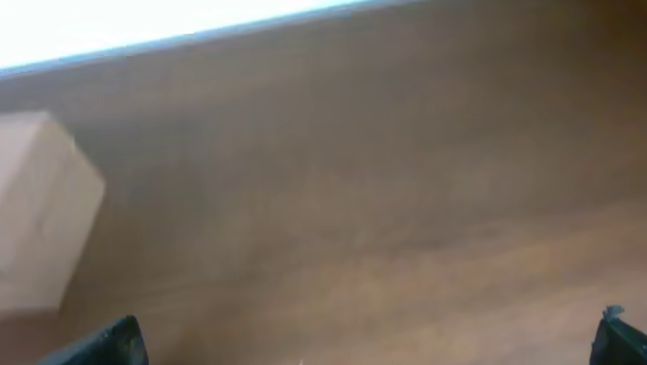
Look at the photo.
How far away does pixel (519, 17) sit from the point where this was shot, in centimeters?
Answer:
59.5 centimeters
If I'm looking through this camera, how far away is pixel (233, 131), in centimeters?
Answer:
51.7 centimeters
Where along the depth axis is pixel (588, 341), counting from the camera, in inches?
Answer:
12.5 inches
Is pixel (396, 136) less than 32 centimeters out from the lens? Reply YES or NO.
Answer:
NO
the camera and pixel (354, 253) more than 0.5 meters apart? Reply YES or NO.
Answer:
NO
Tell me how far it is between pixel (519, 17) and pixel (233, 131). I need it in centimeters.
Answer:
41.2 centimeters
